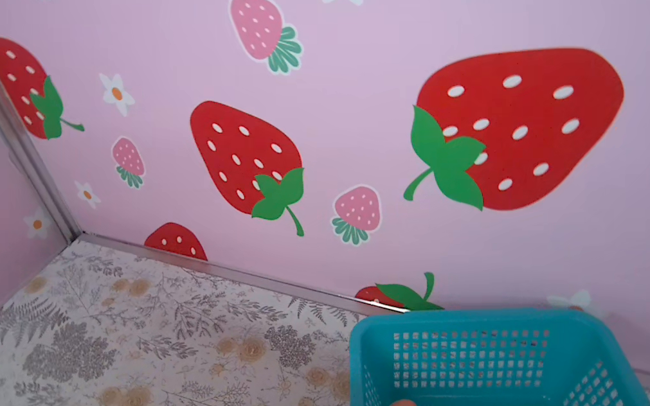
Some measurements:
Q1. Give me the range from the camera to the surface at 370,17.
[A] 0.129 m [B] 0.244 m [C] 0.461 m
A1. C

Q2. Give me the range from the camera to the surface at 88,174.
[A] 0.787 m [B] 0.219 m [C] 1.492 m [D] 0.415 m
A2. A

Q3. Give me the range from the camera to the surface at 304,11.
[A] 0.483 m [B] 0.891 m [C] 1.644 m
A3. A

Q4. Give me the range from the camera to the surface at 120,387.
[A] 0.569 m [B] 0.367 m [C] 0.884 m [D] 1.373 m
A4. A

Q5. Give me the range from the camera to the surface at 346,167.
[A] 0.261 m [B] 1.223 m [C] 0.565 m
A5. C

